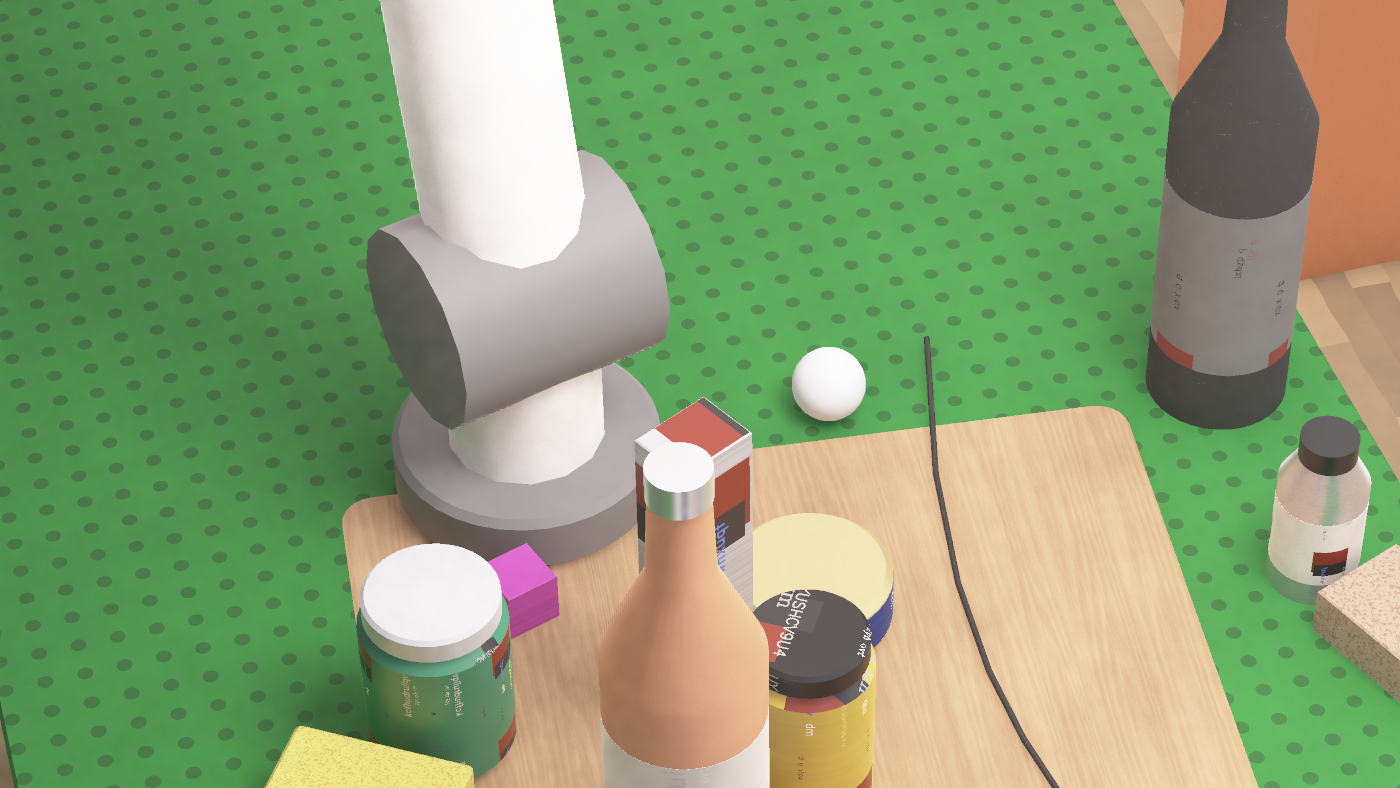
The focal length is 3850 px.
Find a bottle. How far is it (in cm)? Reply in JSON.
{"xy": [1318, 510], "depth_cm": 192.5}
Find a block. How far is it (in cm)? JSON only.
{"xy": [526, 589], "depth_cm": 194.7}
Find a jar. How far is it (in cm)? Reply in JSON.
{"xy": [819, 691], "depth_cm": 178.1}
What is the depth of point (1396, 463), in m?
3.15
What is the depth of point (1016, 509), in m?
2.02
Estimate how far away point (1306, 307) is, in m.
3.29
